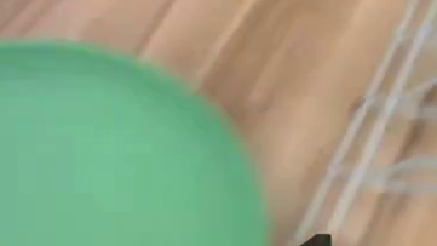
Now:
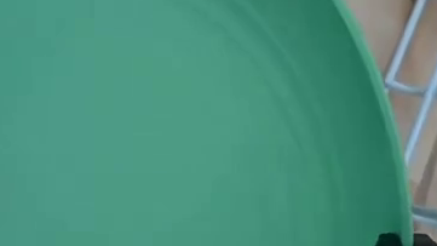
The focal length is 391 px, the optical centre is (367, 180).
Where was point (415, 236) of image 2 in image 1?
on the gripper
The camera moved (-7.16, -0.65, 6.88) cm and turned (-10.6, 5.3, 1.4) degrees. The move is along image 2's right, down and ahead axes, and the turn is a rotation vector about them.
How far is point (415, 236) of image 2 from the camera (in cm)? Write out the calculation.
In image 1: it moves with the camera, so can't triangulate
Depth: about 10.0 cm
